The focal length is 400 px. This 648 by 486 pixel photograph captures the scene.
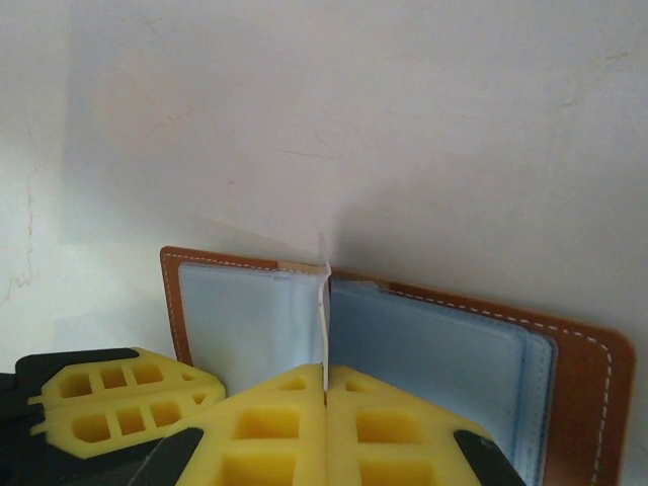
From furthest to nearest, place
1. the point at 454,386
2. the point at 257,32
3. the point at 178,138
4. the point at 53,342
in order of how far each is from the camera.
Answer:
the point at 53,342
the point at 178,138
the point at 257,32
the point at 454,386

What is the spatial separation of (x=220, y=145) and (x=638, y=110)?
136 millimetres

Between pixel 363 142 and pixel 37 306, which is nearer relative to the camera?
pixel 363 142

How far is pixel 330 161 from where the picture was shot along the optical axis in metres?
0.13

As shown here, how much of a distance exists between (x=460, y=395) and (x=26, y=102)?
352mm

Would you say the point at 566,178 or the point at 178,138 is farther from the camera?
the point at 178,138

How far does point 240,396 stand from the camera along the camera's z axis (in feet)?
0.24

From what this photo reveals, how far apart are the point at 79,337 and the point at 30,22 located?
22.3cm

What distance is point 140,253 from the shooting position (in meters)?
0.21

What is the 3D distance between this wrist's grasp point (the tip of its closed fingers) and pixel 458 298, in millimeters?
42

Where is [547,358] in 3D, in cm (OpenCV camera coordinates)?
(5.4, 2.8, 9.4)

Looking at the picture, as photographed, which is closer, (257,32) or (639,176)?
(639,176)

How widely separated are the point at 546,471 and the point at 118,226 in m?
0.22

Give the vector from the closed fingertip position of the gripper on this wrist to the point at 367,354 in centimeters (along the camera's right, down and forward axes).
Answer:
(1.2, 0.0, 2.7)

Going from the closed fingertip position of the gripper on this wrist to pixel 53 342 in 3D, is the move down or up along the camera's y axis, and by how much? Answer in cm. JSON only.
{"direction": "down", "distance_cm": 4.0}

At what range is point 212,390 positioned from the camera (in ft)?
0.51

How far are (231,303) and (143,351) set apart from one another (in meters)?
0.04

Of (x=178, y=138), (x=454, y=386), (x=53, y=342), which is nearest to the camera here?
(x=454, y=386)

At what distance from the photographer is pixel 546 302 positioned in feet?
0.31

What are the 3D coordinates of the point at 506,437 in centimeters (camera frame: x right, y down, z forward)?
(4.7, 4.9, 10.0)

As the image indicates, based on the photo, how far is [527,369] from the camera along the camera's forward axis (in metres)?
0.10

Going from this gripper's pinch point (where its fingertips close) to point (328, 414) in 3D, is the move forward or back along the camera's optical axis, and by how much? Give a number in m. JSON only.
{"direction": "back", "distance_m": 0.026}

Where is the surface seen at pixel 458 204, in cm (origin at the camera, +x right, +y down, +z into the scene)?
(3.6, -1.0, 10.6)

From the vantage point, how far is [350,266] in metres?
0.13

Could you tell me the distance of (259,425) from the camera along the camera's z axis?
7.2 centimetres

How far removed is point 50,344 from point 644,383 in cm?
35.0

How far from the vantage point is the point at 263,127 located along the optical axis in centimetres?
14.8
